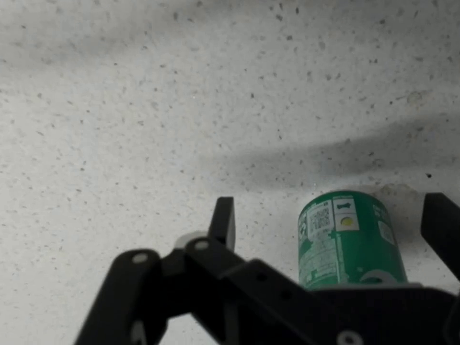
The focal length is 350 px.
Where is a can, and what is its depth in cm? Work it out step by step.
Location: (350, 239)
Edge pixels: (298, 241), (394, 235)
Size in pixels = √((394 − 298)² + (241 − 235)²) = 96 px
Real size ≈ 5.4 cm
Depth = focal length × real size ÷ size in pixels = 350 × 5.4 ÷ 96 = 19.7 cm
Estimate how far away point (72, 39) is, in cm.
16.7
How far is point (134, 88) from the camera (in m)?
0.180
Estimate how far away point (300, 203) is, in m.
0.224
